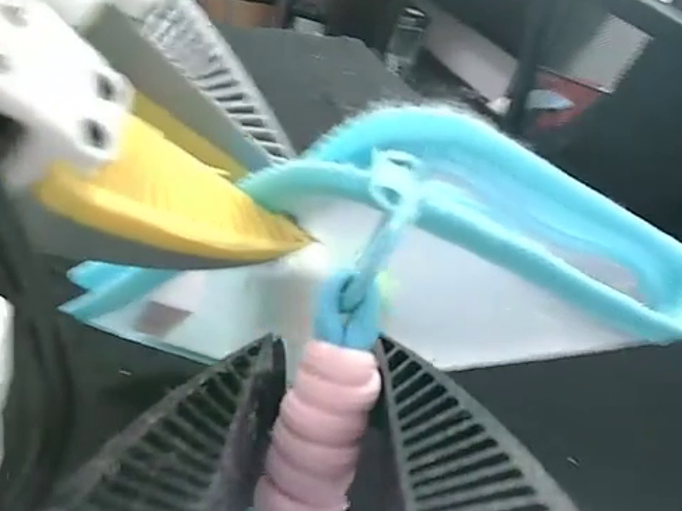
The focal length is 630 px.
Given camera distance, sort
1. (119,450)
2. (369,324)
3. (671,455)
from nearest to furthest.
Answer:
(119,450)
(369,324)
(671,455)

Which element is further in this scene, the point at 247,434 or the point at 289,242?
the point at 289,242

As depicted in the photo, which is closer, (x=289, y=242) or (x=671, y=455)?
(x=289, y=242)

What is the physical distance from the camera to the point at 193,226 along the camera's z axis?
136 millimetres

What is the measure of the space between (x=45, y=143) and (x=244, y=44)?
0.579 meters

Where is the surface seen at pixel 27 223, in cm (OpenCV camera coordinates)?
(-5.6, -0.6, 11.4)

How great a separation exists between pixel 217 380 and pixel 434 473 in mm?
42

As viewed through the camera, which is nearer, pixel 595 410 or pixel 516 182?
pixel 516 182

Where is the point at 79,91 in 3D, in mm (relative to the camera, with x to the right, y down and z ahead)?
(-46, -29, 110)

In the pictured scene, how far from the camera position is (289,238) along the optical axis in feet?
0.553

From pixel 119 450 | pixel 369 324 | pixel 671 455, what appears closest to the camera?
pixel 119 450

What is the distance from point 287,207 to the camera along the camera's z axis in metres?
0.167

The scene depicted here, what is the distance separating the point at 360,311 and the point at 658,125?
0.679 metres

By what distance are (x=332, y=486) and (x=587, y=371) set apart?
1.129 feet

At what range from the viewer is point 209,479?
0.297ft

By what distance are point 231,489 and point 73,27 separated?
9.1 centimetres

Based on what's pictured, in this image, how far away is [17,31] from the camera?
105 mm

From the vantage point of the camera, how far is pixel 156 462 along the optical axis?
0.091 meters

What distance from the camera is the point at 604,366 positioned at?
1.388 ft

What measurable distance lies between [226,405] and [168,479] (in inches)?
0.83

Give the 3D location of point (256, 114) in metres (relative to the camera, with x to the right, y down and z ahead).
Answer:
(-0.022, -0.038, 0.169)

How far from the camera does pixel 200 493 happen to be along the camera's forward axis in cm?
8.8

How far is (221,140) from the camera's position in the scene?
0.168 m
